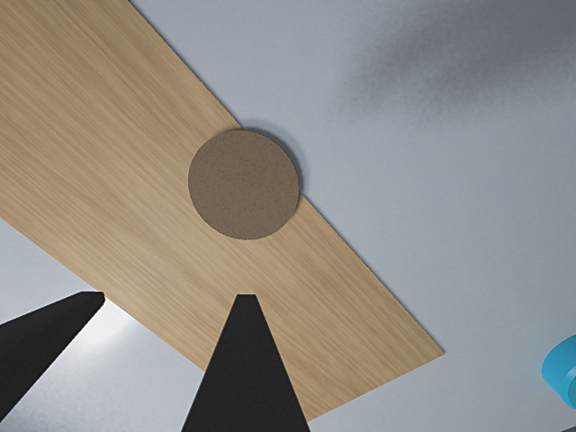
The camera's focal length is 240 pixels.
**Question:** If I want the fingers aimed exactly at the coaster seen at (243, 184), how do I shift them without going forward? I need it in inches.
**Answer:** 0.0 in right / 0.4 in up

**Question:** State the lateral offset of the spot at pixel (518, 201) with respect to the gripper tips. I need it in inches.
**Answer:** 8.4 in right

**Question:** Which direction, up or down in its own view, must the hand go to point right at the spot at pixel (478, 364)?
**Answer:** down

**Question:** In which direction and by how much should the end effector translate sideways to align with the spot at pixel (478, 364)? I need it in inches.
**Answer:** 9.0 in right

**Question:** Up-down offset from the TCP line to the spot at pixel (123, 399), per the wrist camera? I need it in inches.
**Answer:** 10.3 in down

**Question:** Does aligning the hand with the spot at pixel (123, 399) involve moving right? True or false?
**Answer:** false

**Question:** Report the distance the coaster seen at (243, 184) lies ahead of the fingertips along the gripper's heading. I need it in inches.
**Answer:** ~4.7 in

